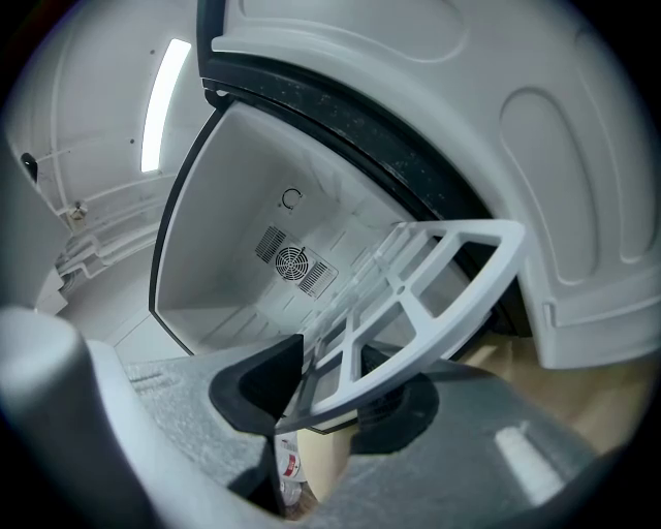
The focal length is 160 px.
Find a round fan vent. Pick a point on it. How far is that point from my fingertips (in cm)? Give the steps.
Where the fingertips would meet: at (317, 334), depth ≈ 10.7 cm
Round fan vent: at (291, 265), depth ≈ 37.2 cm
Ahead = object depth - fingertip depth = 37.2 - 10.7 = 26.5 cm
Right of the fingertips ≈ -7.9 cm
Down from the fingertips ≈ -4.3 cm
Total distance = √(ahead² + right² + down²) = √(26.5² + (-7.9)² + (-4.3)²) = 28.0 cm
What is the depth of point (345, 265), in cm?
36.4
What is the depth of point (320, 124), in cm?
8.5
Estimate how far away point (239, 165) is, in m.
0.197
